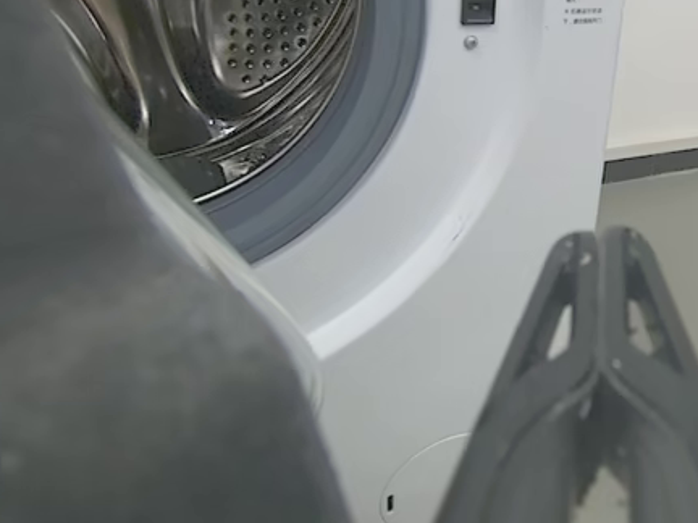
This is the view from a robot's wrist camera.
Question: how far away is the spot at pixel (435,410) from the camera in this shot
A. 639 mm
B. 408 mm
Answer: A

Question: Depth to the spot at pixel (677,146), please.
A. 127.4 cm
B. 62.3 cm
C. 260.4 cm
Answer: A

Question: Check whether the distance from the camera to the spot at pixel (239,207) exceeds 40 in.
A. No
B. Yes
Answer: A

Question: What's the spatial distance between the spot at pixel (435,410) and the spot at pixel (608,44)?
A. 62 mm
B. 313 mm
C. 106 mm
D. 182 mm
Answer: B

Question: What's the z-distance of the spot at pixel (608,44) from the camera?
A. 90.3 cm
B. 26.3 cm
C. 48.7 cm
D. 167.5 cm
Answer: C

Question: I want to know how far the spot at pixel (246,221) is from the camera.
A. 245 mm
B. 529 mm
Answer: B

